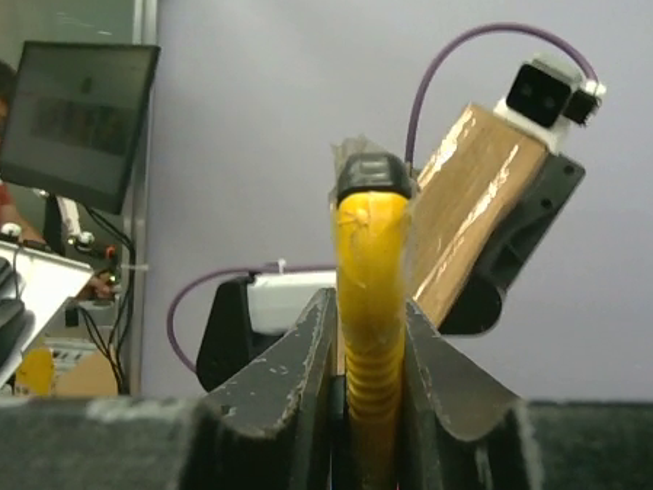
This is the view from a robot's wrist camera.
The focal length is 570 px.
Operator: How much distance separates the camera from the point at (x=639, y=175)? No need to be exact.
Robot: Somewhere near 87 cm.
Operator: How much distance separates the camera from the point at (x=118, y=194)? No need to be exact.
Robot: Somewhere near 62 cm.
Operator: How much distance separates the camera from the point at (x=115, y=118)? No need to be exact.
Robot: Somewhere near 64 cm.
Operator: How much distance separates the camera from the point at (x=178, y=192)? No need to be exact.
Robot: Somewhere near 87 cm.
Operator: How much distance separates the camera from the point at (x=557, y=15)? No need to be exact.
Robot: Somewhere near 81 cm.
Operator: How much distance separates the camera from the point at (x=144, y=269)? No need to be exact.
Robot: Somewhere near 85 cm.
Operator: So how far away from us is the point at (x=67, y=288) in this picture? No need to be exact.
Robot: It's roughly 60 cm from the lens.
